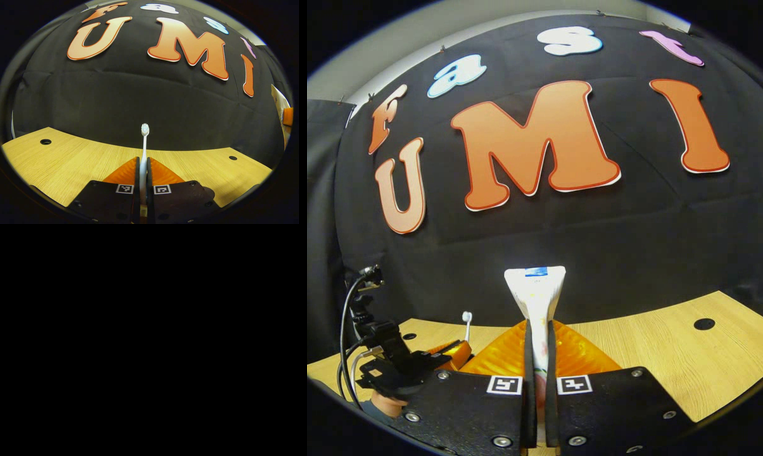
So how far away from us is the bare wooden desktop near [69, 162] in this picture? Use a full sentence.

The picture puts the bare wooden desktop near [69, 162] at a depth of 19.6 centimetres.

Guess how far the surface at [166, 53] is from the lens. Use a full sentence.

From where the picture was taken, the surface at [166, 53] is about 31.6 centimetres away.

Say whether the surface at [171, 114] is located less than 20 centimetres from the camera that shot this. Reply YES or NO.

NO

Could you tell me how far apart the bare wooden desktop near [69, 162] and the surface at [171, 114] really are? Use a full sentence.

The straight-line distance between the bare wooden desktop near [69, 162] and the surface at [171, 114] is 41.4 centimetres.

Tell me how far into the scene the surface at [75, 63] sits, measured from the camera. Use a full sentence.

The camera sees the surface at [75, 63] at a depth of 30.3 centimetres.

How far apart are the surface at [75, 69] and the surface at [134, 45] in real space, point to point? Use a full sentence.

The surface at [75, 69] and the surface at [134, 45] sit about 28.1 centimetres from each other.

